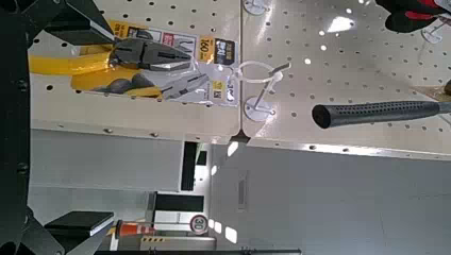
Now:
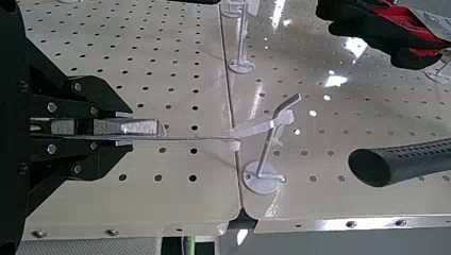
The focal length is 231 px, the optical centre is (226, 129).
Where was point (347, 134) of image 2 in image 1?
[329, 83]
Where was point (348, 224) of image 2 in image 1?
[310, 147]
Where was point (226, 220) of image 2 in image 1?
[229, 135]
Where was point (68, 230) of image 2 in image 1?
[126, 130]
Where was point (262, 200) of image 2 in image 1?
[255, 125]
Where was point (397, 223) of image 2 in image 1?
[344, 150]
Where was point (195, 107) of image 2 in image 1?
hidden
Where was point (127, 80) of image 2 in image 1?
[154, 12]
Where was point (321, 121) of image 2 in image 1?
[312, 70]
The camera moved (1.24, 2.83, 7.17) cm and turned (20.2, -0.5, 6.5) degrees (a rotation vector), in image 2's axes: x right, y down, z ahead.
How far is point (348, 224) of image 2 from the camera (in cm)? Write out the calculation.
Same point in image 1: (310, 147)
Lens distortion: small
With the camera's turn undone = (310, 147) rotated by (-20.2, 0.5, -6.5) degrees = (326, 224)
Shift in x = 326 - 348 = -22 px
Pixels from centre = 326 - 226 = 100 px
Depth = (focal length * move right - pixels from centre * move ahead) / shift = (231 * 1.24 - 100 * 7.17) / (-22) = (286.44 - 717) / (-22) = -430.56 / (-22) = 19.6 cm
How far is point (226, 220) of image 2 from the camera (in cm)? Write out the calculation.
Same point in image 1: (229, 135)
Lens distortion: small
With the camera's turn undone = (229, 135) rotated by (-20.2, 0.5, -6.5) degrees = (237, 220)
Shift in x = 237 - 226 = 11 px
Pixels from centre = 237 - 226 = 11 px
Depth = (focal length * move right - pixels from centre * move ahead) / shift = (231 * 1.24 - 11 * 7.17) / 11 = (286.44 - 78.87) / 11 = 207.57 / 11 = 18.9 cm
